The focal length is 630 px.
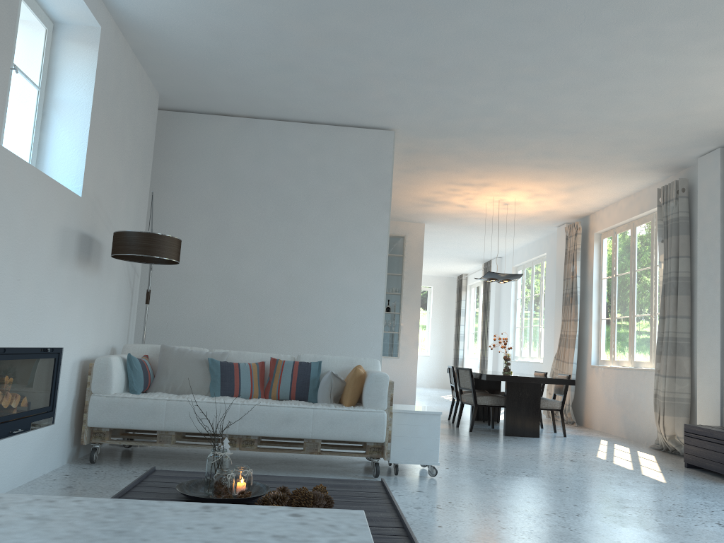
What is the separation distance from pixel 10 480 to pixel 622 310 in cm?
765

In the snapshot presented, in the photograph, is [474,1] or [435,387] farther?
[435,387]

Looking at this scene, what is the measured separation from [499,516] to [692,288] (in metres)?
4.52

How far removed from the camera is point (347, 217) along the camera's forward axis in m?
6.39

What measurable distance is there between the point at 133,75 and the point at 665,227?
19.3 ft

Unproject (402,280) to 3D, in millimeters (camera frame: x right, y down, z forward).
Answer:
(713, 16, 11000)

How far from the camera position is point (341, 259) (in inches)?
250

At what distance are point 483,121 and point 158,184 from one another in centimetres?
330

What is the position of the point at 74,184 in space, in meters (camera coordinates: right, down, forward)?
(-1.96, -0.65, 4.29)

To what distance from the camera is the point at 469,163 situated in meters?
7.55

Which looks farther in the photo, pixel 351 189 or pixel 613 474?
pixel 351 189

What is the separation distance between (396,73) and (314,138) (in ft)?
4.81

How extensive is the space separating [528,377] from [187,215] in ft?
14.1

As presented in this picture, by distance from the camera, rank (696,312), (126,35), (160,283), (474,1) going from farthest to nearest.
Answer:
(696,312) > (160,283) > (126,35) > (474,1)

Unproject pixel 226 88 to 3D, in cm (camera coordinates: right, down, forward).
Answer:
(-125, -176, 577)

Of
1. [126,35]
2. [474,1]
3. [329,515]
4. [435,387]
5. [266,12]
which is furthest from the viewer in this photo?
[435,387]

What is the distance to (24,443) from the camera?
145 inches

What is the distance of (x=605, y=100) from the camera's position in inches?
217

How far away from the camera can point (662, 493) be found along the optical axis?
4.69 metres

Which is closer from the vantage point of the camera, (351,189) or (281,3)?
(281,3)

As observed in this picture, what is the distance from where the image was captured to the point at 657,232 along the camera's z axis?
7.93 meters

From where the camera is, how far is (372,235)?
6.39m

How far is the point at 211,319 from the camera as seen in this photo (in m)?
6.18
